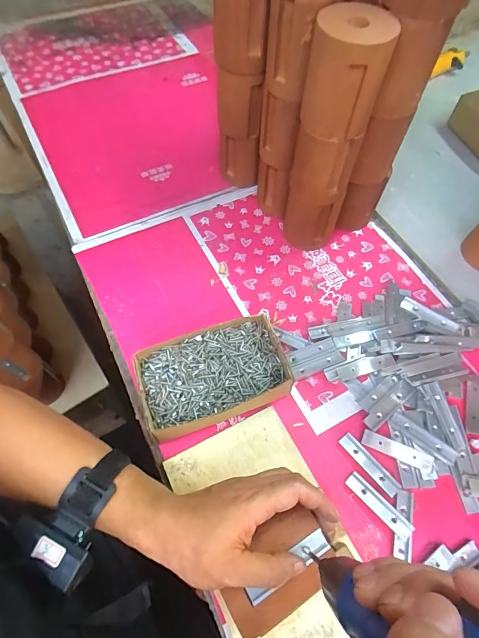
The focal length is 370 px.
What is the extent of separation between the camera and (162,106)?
0.740 meters

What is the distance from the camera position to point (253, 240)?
0.594m

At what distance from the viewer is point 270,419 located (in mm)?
451

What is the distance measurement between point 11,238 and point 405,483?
973 millimetres

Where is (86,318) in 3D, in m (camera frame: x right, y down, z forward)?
(-0.515, -0.002, 1.251)

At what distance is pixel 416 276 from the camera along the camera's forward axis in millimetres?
561

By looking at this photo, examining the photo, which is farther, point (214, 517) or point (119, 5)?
point (119, 5)

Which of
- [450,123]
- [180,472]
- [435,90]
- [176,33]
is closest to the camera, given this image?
[180,472]

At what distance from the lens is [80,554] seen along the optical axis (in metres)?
0.305

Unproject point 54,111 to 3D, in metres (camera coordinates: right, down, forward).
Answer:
(-0.364, -0.407, 0.725)

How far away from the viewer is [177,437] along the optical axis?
44.2 centimetres

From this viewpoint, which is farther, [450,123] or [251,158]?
[450,123]

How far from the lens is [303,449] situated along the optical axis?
1.444 ft

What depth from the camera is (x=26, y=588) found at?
1.041ft

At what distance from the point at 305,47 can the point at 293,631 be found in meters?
0.590

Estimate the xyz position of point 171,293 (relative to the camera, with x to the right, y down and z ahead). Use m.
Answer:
(-0.100, -0.038, 0.547)

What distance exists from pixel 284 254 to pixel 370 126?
0.211 m

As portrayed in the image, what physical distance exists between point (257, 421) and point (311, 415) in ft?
0.229

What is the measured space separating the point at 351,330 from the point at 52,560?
0.406m

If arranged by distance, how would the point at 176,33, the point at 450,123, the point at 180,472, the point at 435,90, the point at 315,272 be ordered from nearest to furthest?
the point at 180,472
the point at 315,272
the point at 450,123
the point at 435,90
the point at 176,33

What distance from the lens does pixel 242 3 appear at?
16.32 inches

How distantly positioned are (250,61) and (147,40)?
0.530m

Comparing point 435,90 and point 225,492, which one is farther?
point 435,90
